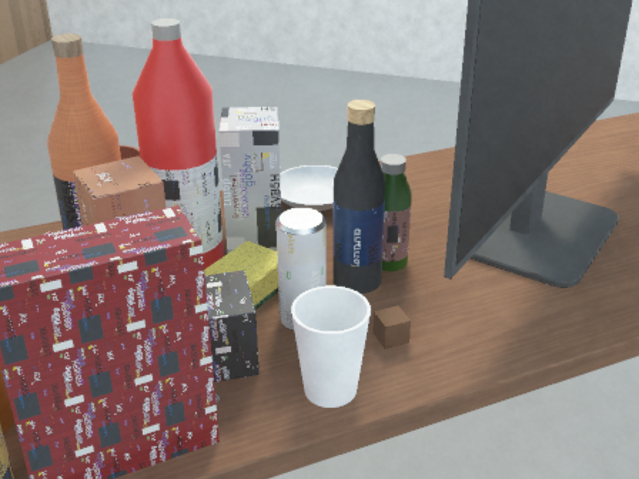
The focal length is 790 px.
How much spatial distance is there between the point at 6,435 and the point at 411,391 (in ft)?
1.280

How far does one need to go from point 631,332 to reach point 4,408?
658 millimetres

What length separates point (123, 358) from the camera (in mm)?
656

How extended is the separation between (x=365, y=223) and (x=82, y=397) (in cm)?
37.4

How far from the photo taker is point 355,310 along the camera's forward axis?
2.571ft

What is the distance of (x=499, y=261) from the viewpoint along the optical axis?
3.246ft

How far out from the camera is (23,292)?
589 millimetres

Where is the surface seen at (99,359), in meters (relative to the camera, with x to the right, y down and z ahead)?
(-0.177, 0.096, 0.646)

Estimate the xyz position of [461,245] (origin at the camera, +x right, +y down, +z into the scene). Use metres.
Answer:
(0.144, 0.007, 0.799)

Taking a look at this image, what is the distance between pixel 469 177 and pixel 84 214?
0.396 m

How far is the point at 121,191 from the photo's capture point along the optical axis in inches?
30.73

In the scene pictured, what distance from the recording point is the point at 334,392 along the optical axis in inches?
30.46

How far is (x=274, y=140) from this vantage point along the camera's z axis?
91.5 centimetres

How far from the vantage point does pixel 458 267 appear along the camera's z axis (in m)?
0.812

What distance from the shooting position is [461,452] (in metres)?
1.969

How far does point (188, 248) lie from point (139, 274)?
0.141ft

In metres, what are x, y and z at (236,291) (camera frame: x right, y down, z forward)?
(-0.085, 0.053, 0.815)

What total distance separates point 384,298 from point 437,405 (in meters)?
0.180
